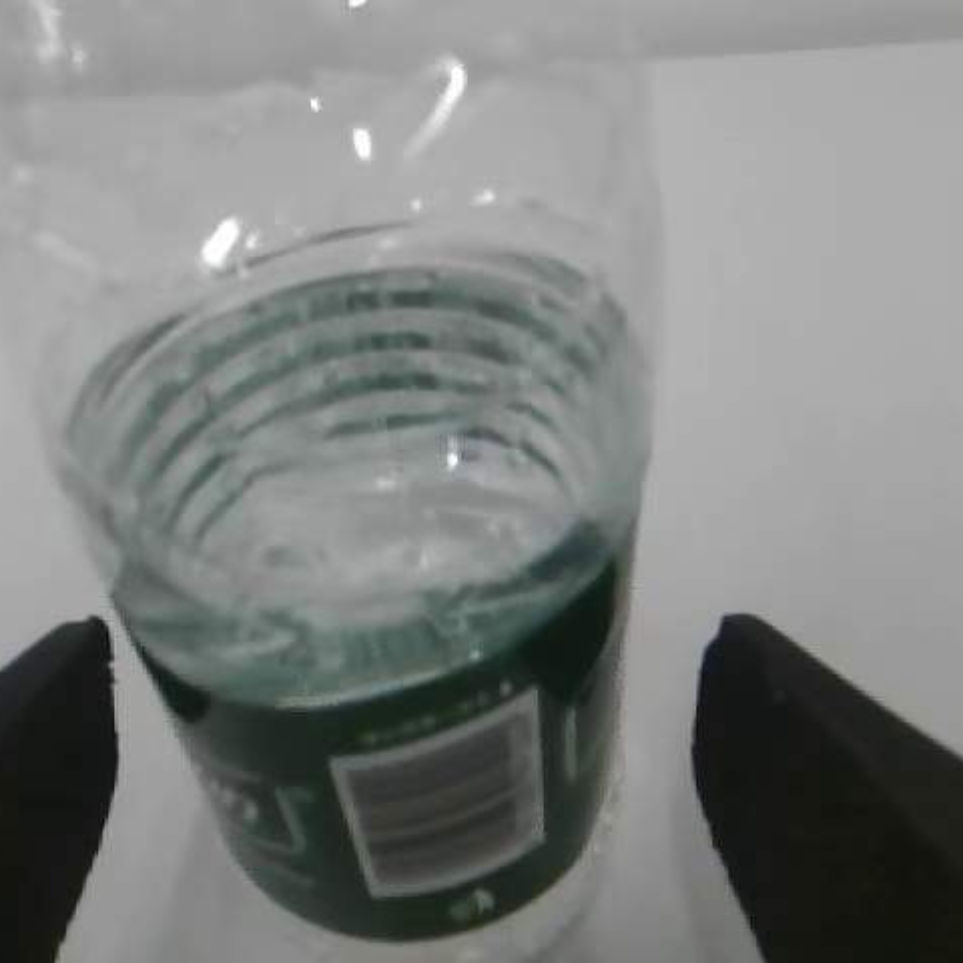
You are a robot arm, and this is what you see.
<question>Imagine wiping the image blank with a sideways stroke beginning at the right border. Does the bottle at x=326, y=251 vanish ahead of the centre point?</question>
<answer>no</answer>
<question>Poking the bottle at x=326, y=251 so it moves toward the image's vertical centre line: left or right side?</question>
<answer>left</answer>
